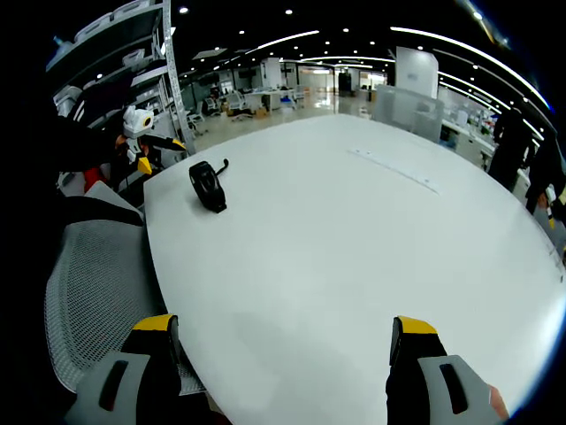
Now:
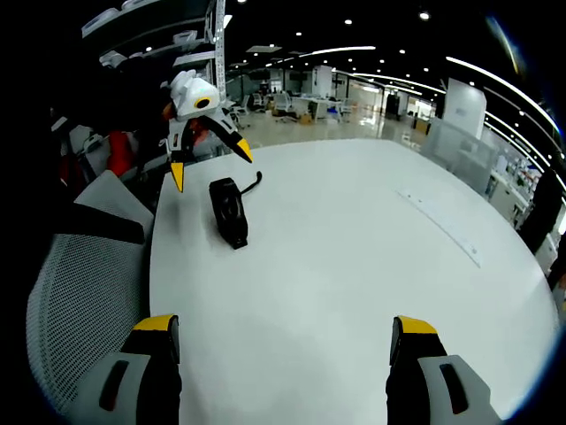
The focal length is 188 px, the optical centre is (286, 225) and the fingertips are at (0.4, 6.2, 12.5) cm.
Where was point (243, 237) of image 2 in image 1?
[222, 203]
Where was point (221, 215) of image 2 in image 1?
[202, 187]
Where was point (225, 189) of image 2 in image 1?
[201, 168]
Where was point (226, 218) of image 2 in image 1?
[206, 189]
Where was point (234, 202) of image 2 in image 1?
[211, 175]
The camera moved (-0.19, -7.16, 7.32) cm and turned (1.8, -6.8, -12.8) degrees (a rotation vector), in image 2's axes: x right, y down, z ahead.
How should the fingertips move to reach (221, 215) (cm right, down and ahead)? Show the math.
Same point in image 1: (202, 187)
Lens distortion: too large to triangulate
Estimated depth ≈ 27.9 cm
Right of the camera ≈ -10.0 cm
Down from the camera ≈ -1.5 cm
From the fingertips = (right, down, depth) − fingertips = (-10.0, -1.5, 27.9) − (0.4, 6.2, 12.5) = (-10.4, -7.7, 15.4) cm
Between the fingers? no
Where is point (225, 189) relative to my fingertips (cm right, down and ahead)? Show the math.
Same point in image 1: (201, 168)
Lens distortion: too large to triangulate
Estimated depth ≈ 28.0 cm
Right of the camera ≈ -9.6 cm
Down from the camera ≈ -5.6 cm
From the fingertips = (right, down, depth) − fingertips = (-9.6, -5.6, 28.0) − (0.4, 6.2, 12.5) = (-10.0, -11.8, 15.5) cm
Between the fingers? no
